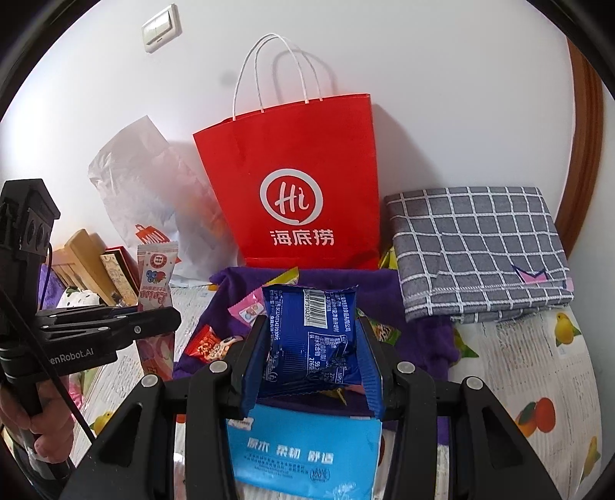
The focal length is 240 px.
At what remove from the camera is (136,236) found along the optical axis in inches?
14.18

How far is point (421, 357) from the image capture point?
24.2cm

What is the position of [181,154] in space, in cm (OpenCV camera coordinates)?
(-25.9, -21.3, 38.4)

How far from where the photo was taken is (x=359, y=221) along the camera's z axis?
308 mm

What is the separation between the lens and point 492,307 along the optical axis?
234mm

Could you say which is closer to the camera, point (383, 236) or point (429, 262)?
point (429, 262)

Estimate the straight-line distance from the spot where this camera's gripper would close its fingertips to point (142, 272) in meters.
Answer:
0.141

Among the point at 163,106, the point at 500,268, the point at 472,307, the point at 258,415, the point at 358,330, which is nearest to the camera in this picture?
the point at 358,330

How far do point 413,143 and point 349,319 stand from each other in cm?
33.6

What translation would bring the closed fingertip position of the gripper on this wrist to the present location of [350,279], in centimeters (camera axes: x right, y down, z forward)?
(5.5, -1.1, 22.0)

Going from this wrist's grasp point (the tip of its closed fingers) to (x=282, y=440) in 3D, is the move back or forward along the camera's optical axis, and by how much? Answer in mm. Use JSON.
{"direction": "forward", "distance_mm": 35}

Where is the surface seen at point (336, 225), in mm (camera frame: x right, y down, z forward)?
(33, -49, 315)

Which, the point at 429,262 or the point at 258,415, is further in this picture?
the point at 429,262

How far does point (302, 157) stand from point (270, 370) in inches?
9.21

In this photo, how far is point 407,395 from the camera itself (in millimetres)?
62

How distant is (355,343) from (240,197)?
0.268 metres

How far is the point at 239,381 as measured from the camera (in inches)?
2.78

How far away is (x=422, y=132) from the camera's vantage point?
1.014 feet

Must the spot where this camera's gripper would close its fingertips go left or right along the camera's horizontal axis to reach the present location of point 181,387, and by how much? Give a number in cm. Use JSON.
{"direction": "left", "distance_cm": 4.9}

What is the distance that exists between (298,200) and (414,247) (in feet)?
0.572

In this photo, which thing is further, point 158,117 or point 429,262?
point 158,117

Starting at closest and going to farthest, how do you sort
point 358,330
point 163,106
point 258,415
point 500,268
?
1. point 358,330
2. point 258,415
3. point 500,268
4. point 163,106

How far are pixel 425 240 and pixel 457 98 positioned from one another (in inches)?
9.60

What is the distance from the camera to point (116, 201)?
27.7cm

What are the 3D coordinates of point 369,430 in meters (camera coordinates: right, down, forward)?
(0.050, 0.146, 0.163)

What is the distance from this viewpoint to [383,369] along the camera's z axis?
7.5 cm

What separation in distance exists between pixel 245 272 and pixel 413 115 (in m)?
0.379
